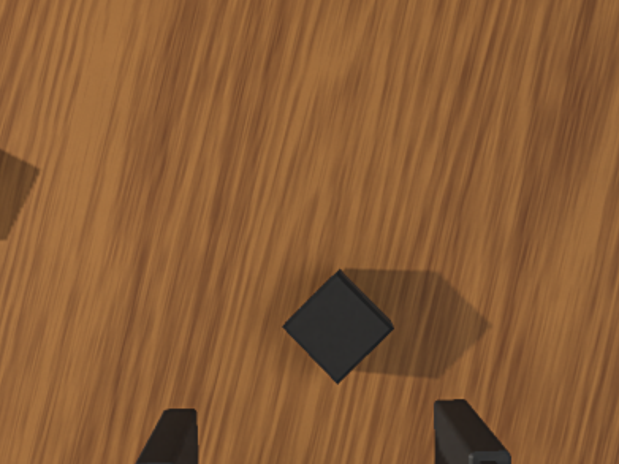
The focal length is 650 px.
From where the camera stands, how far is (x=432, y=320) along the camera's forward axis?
0.818ft

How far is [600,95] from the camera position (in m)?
0.25

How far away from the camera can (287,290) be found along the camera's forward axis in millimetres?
254

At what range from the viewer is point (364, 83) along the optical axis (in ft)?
0.83

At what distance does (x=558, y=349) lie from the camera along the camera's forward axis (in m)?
0.25

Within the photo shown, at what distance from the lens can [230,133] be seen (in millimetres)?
256

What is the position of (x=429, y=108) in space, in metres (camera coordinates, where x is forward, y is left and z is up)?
(0.251, -0.047, 0.048)

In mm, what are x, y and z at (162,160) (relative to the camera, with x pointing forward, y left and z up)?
(258, 59, 29)

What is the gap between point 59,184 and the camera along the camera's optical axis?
0.857 feet

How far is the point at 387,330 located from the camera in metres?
0.22
